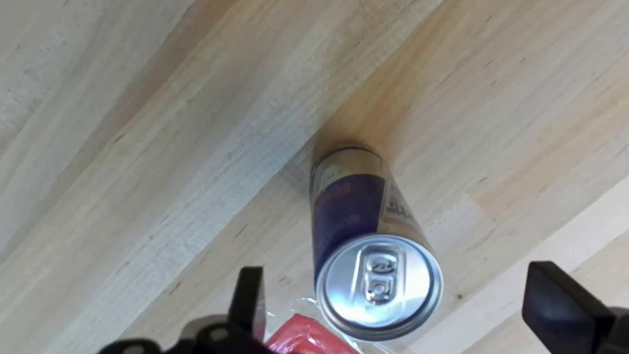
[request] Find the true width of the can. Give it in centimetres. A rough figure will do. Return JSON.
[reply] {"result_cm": 5}
